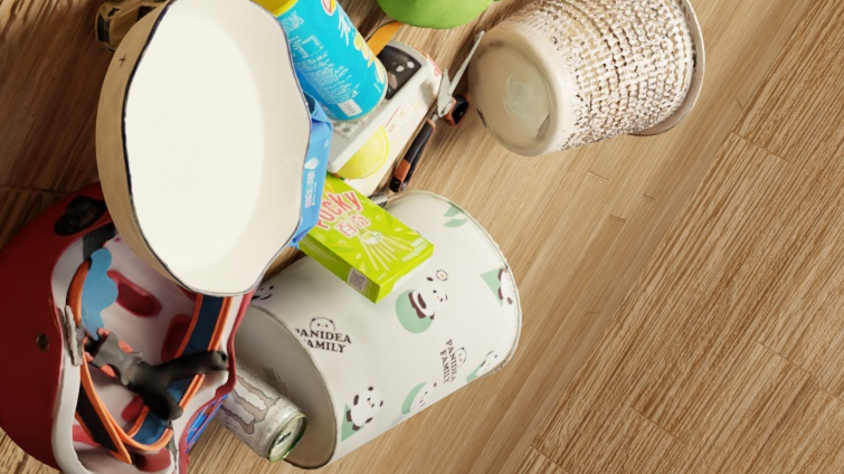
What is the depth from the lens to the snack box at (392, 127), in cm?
106.7
